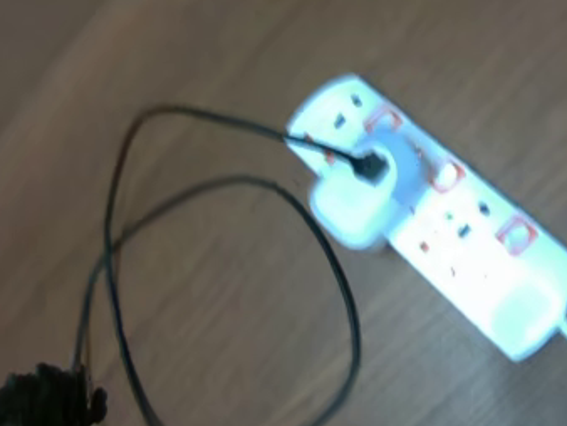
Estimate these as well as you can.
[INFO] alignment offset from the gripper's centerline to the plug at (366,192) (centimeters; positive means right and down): (+0.6, +5.3)
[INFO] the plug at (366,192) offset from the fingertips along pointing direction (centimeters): 20.7
